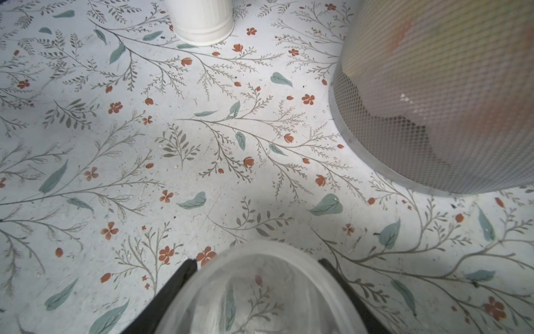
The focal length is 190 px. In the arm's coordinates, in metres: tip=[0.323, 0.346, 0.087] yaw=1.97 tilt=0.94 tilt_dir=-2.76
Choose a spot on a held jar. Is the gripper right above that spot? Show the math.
Held jar: pixel (260, 294)
Where the gripper would land: (258, 269)
Error right in the image ≈ 0.002 m
Error up in the image ≈ -0.017 m
Image right, in the arm's axes = (cos(yaw), sin(yaw)) = (cos(1.97), sin(1.97)) = (-0.389, 0.921)
Image up, in the arm's axes = (-sin(yaw), cos(yaw)) = (-0.921, -0.389)
Move = error right × image right + error up × image up = 0.002 × (-0.389, 0.921) + (-0.017) × (-0.921, -0.389) = (0.015, 0.008) m
Goal = tip + move = (0.323, 0.346) + (0.015, 0.008) = (0.338, 0.354) m
Distance to move = √(0.015² + 0.008²) = 0.017 m
Lined up (within 0.02 m)? 0.017 < 0.02, so yes
